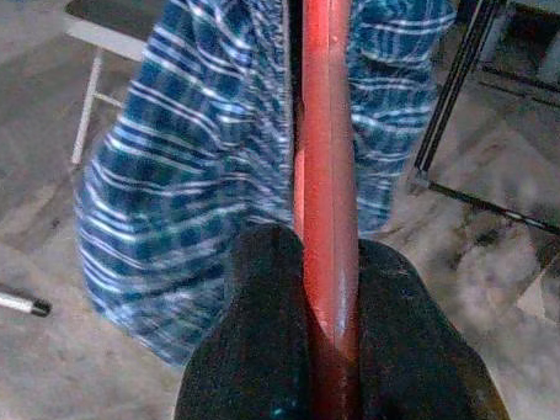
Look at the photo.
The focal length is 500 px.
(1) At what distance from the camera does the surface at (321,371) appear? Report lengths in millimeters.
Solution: About 65 mm.
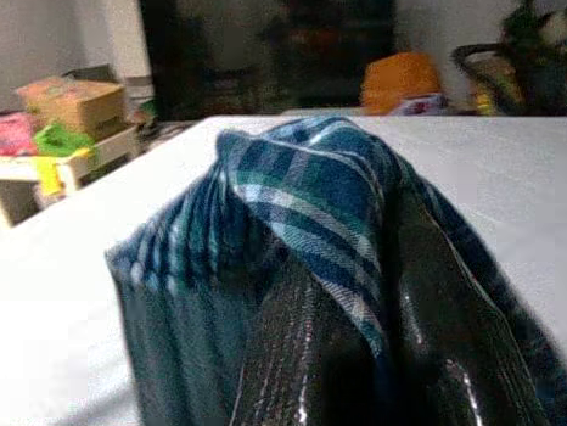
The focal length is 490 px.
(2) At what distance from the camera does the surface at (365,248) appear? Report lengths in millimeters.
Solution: About 68 mm.
